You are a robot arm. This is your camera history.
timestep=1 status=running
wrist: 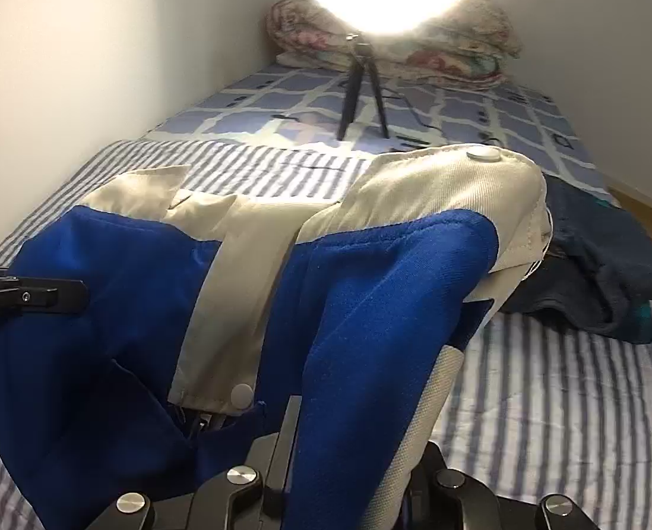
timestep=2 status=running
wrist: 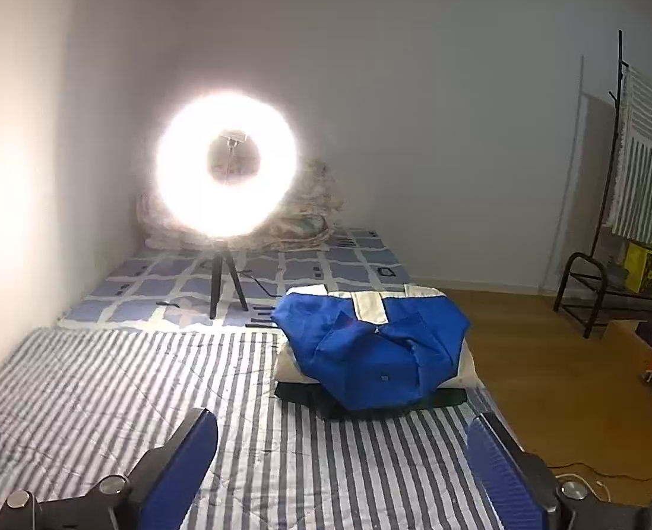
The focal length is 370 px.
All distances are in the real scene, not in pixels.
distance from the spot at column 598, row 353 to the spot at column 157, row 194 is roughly 2.156m
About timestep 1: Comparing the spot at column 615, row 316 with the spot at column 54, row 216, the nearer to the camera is the spot at column 615, row 316.
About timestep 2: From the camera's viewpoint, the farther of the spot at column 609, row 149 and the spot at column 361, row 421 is the spot at column 609, row 149.
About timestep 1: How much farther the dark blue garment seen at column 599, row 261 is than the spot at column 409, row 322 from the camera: 0.212m.
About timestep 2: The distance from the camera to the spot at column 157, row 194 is 1.220m.
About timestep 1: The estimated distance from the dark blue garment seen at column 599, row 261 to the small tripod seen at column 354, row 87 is 0.489m.
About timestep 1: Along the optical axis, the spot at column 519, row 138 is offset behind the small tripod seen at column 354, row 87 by 0.150m.
